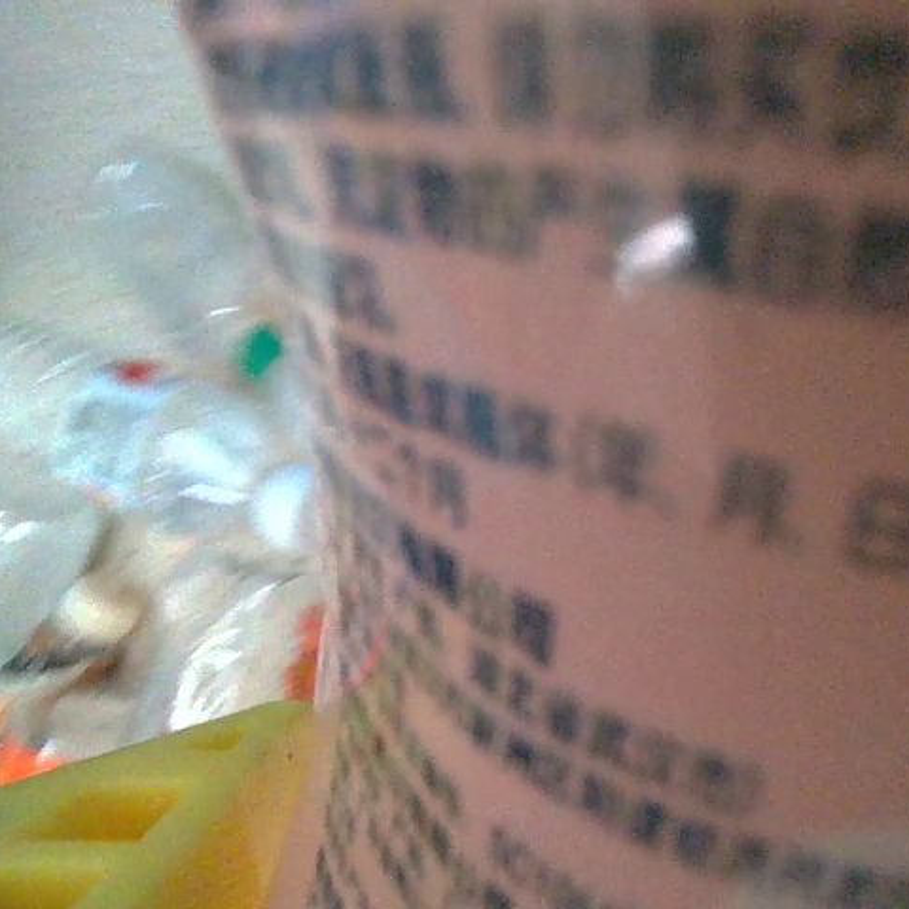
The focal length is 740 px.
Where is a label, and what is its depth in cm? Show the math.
Position in the image: (118, 402)
Opposite edges: (90, 488), (133, 362)
Size in the image = sqrt((133 - 90)**2 + (488 - 362)**2) = 133 px
Physical size ~ 5.4 cm
Distance from the camera = focal length * physical size / size in the image = 740 * 5.4 / 133 = 30.0 cm
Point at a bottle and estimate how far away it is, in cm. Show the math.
Position in the image: (169, 445)
Opposite edges: (109, 503), (161, 364)
Size in the image = sqrt((161 - 109)**2 + (503 - 364)**2) = 148 px
Physical size ~ 5.9 cm
Distance from the camera = focal length * physical size / size in the image = 740 * 5.9 / 148 = 29.5 cm
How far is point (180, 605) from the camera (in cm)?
34.6
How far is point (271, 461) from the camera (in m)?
0.28
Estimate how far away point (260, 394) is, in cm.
29.3
